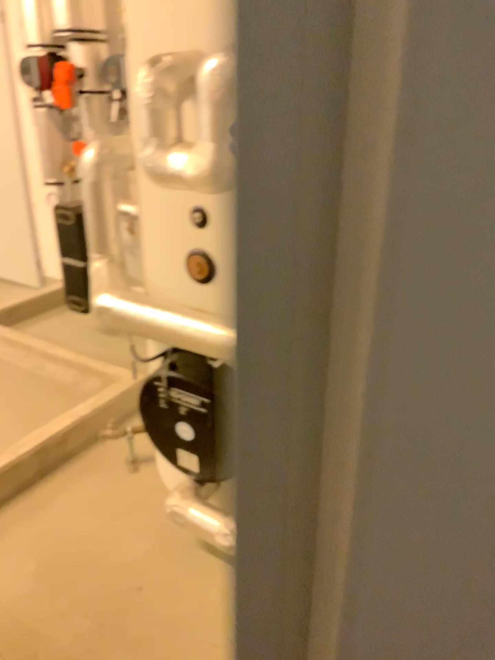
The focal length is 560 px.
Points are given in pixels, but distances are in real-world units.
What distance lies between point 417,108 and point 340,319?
6 cm

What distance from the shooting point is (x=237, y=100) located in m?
1.05

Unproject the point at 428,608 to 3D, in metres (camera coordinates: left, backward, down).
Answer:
(-0.05, -0.14, 0.07)

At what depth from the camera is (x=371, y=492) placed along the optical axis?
143 mm

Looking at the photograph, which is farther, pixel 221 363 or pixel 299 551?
pixel 221 363

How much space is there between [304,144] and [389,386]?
6 cm

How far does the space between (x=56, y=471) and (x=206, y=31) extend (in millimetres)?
1626

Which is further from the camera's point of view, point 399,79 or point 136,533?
point 136,533

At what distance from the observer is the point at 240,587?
0.19 meters

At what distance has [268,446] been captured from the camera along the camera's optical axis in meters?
0.18

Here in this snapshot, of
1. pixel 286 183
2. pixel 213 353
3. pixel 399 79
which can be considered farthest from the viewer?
pixel 213 353

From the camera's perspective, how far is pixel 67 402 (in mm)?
2588

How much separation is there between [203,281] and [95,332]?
1.85 m

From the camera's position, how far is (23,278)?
3.88 meters

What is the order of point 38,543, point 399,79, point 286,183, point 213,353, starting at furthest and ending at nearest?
point 38,543 > point 213,353 > point 286,183 > point 399,79

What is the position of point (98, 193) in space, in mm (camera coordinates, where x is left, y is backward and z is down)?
(463, -1736, -404)

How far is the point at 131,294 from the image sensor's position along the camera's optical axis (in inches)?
62.6

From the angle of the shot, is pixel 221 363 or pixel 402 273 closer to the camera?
pixel 402 273

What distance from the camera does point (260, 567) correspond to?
0.64ft

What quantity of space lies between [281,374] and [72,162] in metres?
2.97

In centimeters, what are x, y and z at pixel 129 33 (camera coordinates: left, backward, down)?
(33, -155, -81)

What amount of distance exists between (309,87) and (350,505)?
0.36 feet

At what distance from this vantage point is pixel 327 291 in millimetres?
163
